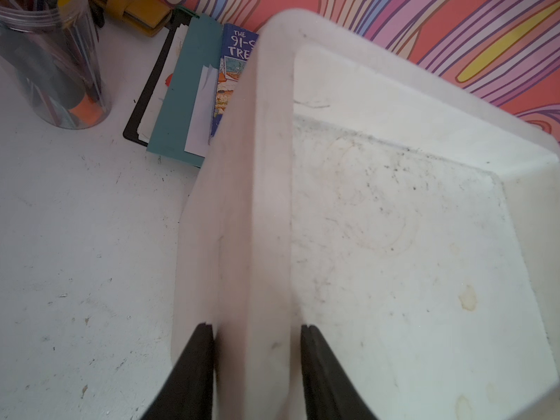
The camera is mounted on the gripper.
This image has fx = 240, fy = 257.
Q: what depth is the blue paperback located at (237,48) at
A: 14.2 in from the camera.
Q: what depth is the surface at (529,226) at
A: 8.3 in from the camera.
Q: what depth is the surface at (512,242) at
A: 8.2 in from the camera.
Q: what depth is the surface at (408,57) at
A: 16.0 in from the camera.
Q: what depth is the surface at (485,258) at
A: 7.2 in from the camera.
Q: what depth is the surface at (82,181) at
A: 10.5 in from the camera.
